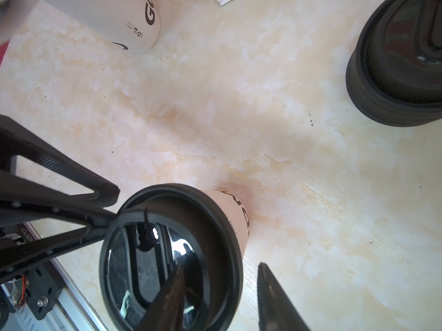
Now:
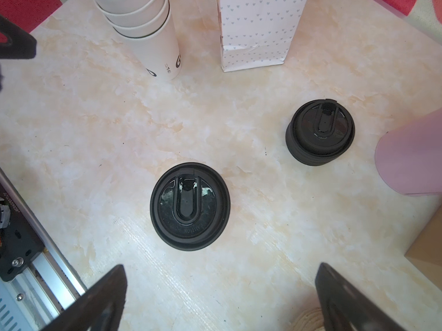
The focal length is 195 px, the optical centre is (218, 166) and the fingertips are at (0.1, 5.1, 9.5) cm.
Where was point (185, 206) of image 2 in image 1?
[145, 284]
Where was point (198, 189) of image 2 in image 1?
[164, 248]
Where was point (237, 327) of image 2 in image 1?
out of view
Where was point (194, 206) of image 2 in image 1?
[161, 281]
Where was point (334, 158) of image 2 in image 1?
out of view
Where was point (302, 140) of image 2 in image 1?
[388, 79]
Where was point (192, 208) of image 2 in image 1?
[159, 285]
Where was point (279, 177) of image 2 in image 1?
[343, 160]
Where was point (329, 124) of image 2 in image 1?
out of view
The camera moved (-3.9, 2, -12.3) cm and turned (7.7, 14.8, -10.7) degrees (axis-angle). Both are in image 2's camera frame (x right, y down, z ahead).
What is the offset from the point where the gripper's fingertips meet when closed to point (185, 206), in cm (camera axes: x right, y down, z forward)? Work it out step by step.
In image 1: (145, 284)
Lens distortion: small
With the camera's turn undone = (145, 284) rotated by (-7.7, -14.8, 10.7) degrees = (36, 323)
Shift in x = 36 - 185 = -149 px
Pixels from centre = 36 - 218 = -182 px
Depth = (focal length * move right - pixels from centre * move ahead) / shift = (195 * (-3.9) - (-182) * (-12.3)) / (-149) = (-760.5 - 2238.6) / (-149) = -2999.1 / (-149) = 20.1 cm
Right of the camera ≈ -3.4 cm
Down from the camera ≈ 3.9 cm
From the fingertips = (right, down, depth) - fingertips = (-3.4, 3.9, 20.1) - (0.1, 5.1, 9.5) = (-3.5, -1.2, 10.6) cm
Between the fingers? no
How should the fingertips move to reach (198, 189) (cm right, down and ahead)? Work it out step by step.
In image 1: (164, 248)
Lens distortion: small
With the camera's turn undone = (164, 248) rotated by (-7.7, -14.8, 10.7) degrees = (77, 275)
Shift in x = 77 - 198 = -121 px
Pixels from centre = 77 - 218 = -141 px
Depth = (focal length * move right - pixels from centre * move ahead) / shift = (195 * (-3.9) - (-141) * (-12.3)) / (-121) = (-760.5 - 1734.3) / (-121) = -2494.8 / (-121) = 20.6 cm
Right of the camera ≈ -2.0 cm
Down from the camera ≈ 2.3 cm
From the fingertips = (right, down, depth) - fingertips = (-2.0, 2.3, 20.6) - (0.1, 5.1, 9.5) = (-2.1, -2.8, 11.1) cm
Between the fingers? no
